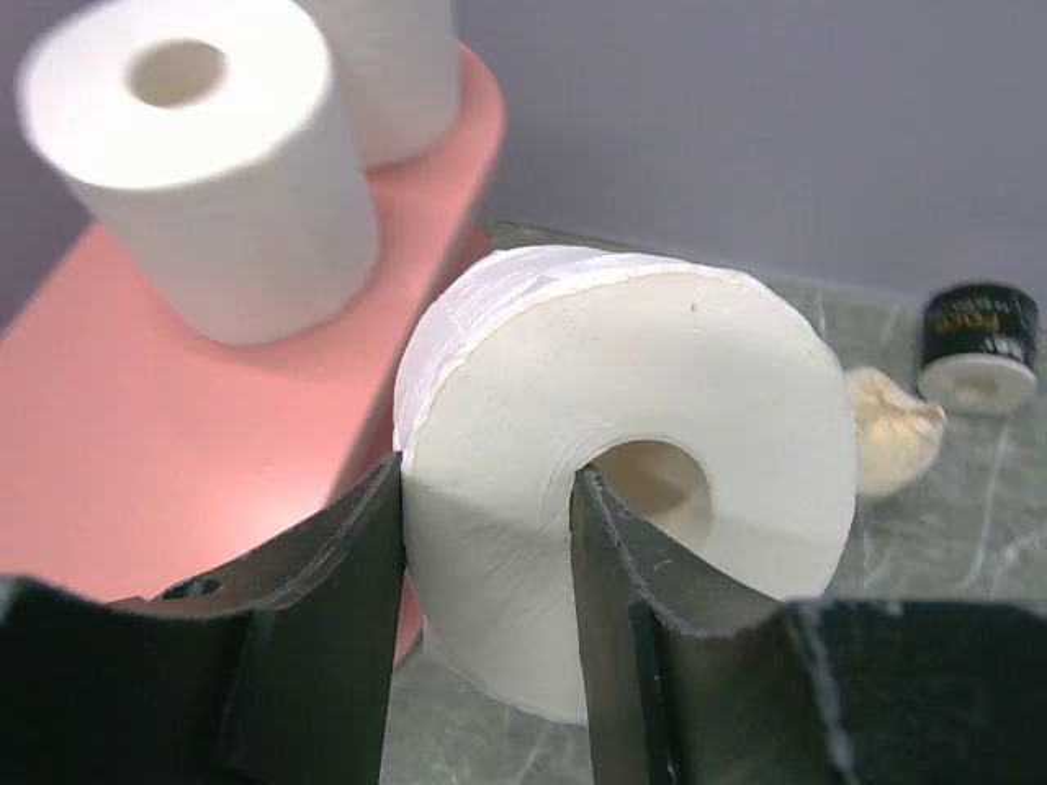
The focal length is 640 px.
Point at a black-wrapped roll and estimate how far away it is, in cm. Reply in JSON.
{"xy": [979, 326], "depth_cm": 62.7}
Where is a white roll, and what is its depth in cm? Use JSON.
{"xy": [190, 118], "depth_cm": 22.2}
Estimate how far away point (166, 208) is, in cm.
21.9
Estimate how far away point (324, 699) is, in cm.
7.4
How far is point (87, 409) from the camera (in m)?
0.279
